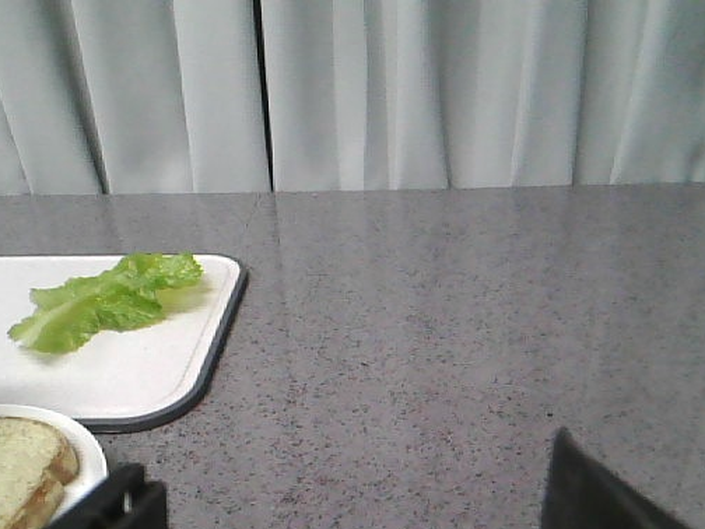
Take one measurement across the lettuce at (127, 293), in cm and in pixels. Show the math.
Actual size ≈ 14.8 cm
Endpoints: (8, 333), (202, 269)
Apparent size = √((202 - 8)² + (333 - 269)²) = 204 px
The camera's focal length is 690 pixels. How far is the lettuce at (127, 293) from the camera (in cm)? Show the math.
Distance = focal length × actual size / apparent size = 690 × 14.8 / 204 = 50.1 cm
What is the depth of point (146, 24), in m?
0.718
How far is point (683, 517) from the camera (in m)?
0.348
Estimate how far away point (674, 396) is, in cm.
43.4
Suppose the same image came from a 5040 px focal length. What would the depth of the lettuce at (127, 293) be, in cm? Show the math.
Distance = focal length × actual size / apparent size = 5040 × 14.8 / 204 = 365.6 cm
